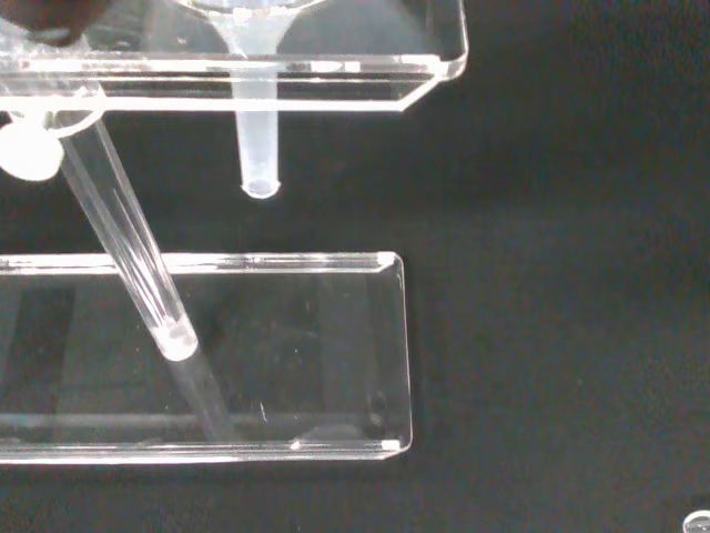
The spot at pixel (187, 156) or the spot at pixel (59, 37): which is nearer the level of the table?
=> spot at pixel (187, 156)
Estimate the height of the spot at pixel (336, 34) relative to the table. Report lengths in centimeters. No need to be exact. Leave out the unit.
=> 19
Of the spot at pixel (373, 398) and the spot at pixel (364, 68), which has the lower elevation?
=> spot at pixel (373, 398)
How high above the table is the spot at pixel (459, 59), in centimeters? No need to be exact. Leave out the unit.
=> 19
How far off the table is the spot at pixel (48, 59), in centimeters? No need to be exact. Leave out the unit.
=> 18
